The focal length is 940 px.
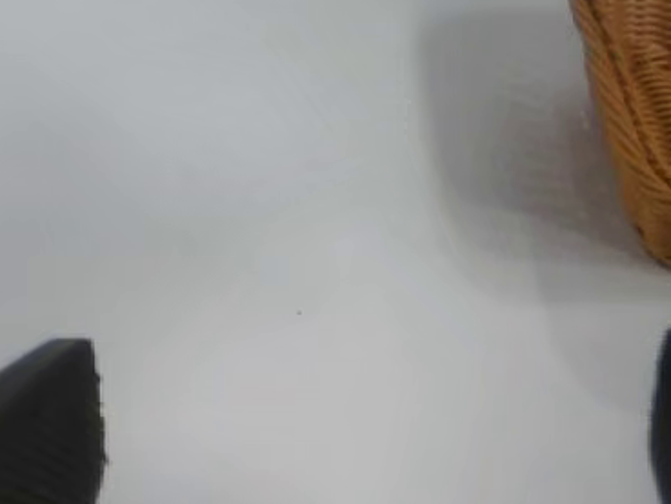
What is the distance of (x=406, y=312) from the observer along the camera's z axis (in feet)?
1.40

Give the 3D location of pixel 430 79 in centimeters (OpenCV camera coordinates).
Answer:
(5.3, -9.7, 51.9)

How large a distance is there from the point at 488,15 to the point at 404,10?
0.05 m

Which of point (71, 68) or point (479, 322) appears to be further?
point (71, 68)

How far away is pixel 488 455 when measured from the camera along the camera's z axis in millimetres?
381

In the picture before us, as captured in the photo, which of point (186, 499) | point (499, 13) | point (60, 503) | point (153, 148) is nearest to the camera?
point (60, 503)

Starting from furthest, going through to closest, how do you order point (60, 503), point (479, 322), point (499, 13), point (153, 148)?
point (499, 13) → point (153, 148) → point (479, 322) → point (60, 503)

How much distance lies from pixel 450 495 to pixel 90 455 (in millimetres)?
268

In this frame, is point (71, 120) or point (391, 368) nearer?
point (391, 368)

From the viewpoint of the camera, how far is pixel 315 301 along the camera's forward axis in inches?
16.94

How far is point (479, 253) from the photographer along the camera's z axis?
44.5cm

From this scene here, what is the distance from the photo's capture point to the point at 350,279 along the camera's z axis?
437 mm

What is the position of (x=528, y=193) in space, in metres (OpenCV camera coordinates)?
(0.097, -0.029, 0.467)

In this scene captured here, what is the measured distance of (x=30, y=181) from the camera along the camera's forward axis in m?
0.48

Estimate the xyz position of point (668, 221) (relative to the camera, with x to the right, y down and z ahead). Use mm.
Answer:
(131, -12, 363)

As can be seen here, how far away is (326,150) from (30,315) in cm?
16.4

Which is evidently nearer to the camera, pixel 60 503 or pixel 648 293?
pixel 60 503

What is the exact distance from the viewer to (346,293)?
0.43m

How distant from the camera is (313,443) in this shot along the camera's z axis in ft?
1.27

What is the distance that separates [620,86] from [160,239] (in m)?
0.22

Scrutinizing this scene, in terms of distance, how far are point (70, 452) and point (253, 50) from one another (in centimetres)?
44.1

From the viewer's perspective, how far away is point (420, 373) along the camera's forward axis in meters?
0.41

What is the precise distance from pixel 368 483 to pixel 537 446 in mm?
70
